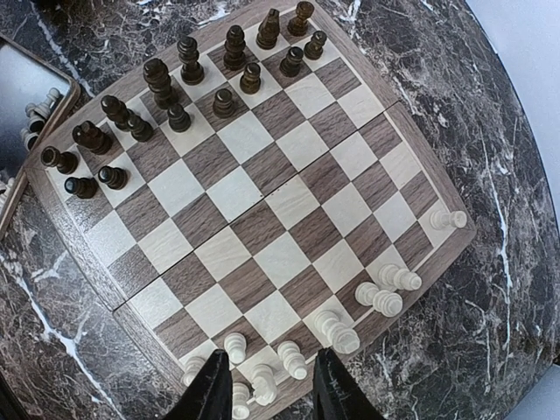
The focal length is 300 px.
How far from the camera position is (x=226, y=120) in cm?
20.9

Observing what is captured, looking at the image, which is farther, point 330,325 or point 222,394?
point 330,325

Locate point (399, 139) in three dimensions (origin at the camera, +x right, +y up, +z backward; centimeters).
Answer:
(10.6, 5.9, -22.8)

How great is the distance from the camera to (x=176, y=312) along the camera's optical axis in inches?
7.80

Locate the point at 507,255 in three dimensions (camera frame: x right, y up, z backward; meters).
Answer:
(0.284, -0.053, -0.280)

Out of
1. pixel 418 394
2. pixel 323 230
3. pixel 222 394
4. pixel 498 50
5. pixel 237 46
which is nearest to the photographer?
pixel 222 394

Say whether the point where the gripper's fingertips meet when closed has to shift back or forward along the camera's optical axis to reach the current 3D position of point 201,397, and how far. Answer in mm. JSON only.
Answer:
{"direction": "back", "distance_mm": 29}

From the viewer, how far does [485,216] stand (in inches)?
10.80

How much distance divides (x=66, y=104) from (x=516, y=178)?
48.9 cm

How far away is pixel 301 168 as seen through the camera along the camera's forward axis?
0.216 metres

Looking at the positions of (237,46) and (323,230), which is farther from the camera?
(323,230)

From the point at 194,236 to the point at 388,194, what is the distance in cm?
15.0

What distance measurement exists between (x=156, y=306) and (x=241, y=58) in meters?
0.191

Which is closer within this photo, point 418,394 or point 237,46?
point 237,46

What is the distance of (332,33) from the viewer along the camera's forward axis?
0.225 meters

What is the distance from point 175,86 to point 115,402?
0.916 feet

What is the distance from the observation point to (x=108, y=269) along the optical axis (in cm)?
19.2

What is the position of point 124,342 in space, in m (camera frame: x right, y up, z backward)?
(-0.124, -0.111, -0.215)

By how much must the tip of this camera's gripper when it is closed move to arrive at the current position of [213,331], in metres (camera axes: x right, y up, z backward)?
(-0.042, -0.035, -0.107)

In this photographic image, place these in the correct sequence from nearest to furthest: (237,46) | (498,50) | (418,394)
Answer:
(237,46) → (418,394) → (498,50)

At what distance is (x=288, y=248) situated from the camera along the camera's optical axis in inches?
8.33

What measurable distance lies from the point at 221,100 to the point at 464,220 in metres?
0.199

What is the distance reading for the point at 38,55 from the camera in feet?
0.677

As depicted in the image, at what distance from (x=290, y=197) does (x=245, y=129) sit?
0.058 meters

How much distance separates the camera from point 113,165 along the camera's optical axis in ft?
0.642

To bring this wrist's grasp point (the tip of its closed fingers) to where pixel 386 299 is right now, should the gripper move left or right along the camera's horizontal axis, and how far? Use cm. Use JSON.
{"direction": "right", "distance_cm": 7.2}

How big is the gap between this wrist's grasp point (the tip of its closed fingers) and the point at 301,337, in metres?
0.125
